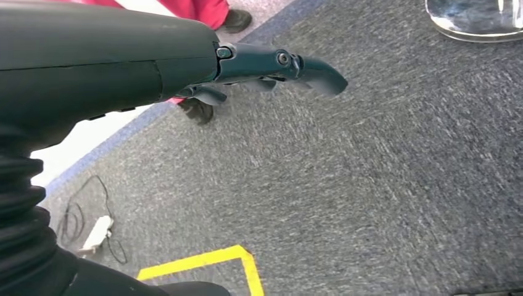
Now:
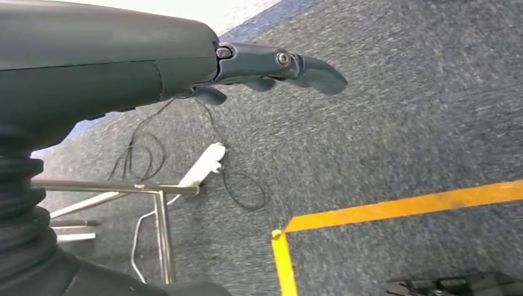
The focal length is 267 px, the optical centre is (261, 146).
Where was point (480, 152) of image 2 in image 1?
out of view
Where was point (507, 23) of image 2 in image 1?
out of view
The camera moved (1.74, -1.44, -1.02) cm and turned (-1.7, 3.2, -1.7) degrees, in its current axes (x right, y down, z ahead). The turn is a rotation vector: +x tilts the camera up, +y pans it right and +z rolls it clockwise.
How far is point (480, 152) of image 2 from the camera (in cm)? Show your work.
In image 1: out of view, so can't triangulate
Depth by eye ≈ 42.9 cm
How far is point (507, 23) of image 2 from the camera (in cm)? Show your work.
In image 1: out of view, so can't triangulate
Depth by eye ≈ 45.2 cm
